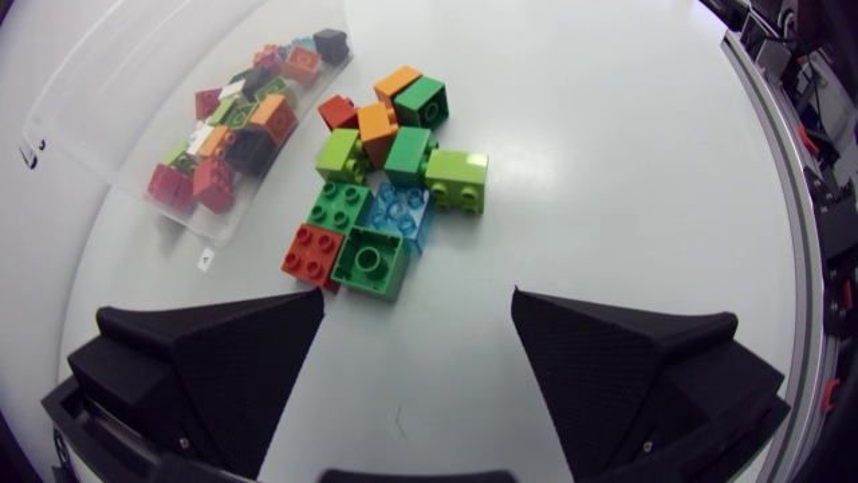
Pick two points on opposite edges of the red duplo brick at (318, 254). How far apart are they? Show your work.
Actual size ≈ 3.0 cm
Edge pixels: (308, 281), (328, 231)
Size in pixels = √((328 − 308)² + (281 − 231)²) = 54 px
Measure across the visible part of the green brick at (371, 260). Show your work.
Actual size ≈ 3.3 cm
Edge pixels: (362, 290), (381, 233)
Size in pixels = √((381 − 362)² + (290 − 233)²) = 60 px
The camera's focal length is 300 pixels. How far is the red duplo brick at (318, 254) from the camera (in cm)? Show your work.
Depth = focal length × actual size / size in pixels = 300 × 3.0 / 54 = 16.7 cm
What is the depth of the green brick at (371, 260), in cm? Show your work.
Depth = focal length × actual size / size in pixels = 300 × 3.3 / 60 = 16.5 cm
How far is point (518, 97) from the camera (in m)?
0.213
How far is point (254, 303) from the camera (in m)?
0.070
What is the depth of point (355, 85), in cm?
25.3
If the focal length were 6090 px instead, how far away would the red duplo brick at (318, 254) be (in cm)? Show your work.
Depth = focal length × actual size / size in pixels = 6090 × 3.0 / 54 = 338.3 cm
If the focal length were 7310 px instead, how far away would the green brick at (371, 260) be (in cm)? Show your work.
Depth = focal length × actual size / size in pixels = 7310 × 3.3 / 60 = 402.1 cm
